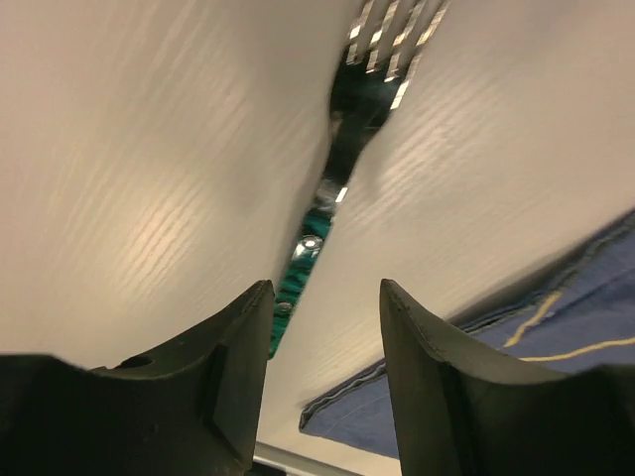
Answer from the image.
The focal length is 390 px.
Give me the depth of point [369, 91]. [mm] The camera is 127 mm from point [369, 91].
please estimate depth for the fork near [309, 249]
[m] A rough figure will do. Roughly 0.16 m from the viewpoint.
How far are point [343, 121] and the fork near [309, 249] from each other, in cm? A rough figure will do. The distance is about 6 cm.
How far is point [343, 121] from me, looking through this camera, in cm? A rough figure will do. Somewhere near 13 cm.
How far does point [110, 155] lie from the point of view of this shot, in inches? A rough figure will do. Its depth is about 6 in.
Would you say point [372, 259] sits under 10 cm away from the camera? no
